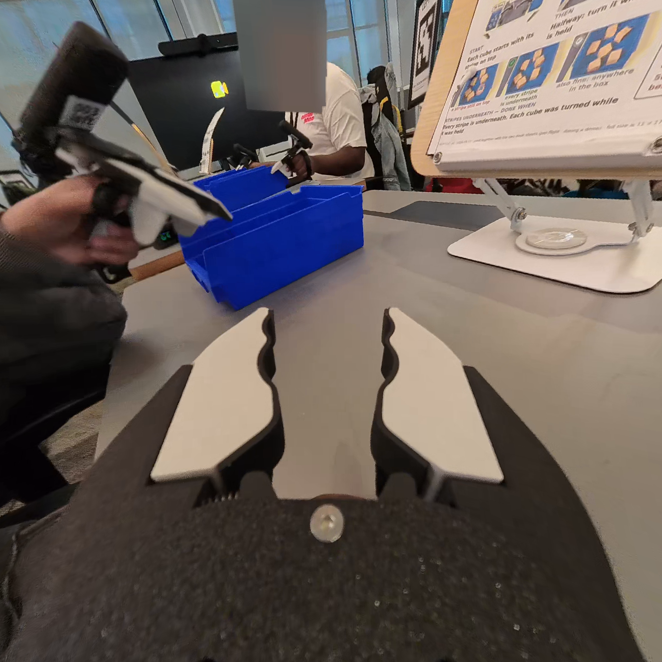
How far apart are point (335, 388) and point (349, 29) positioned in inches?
258.22

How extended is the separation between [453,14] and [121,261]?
486mm

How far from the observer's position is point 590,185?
1.517 m

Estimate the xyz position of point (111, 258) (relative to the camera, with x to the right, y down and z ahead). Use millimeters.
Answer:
(-241, -80, 305)

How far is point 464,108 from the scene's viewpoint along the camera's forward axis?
31.7cm

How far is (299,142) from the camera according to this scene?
88.8 centimetres

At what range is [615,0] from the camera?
214 mm

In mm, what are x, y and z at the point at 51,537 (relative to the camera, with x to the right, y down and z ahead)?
(-276, 204, 274)

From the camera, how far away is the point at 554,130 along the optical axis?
0.244 metres

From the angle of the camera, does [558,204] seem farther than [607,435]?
Yes

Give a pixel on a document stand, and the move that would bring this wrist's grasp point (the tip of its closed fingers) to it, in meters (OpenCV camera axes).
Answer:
(559,250), offset (0.279, -0.088, 0.195)

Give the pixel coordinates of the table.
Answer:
(465, 358)

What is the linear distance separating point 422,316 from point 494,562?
0.937 ft

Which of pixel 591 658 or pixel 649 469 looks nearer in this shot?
pixel 591 658

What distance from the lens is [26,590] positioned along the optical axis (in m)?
0.235

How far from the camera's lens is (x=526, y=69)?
0.265 meters

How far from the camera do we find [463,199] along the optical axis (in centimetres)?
61.3

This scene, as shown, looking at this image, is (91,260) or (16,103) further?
(16,103)

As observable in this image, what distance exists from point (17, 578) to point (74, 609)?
1.175ft
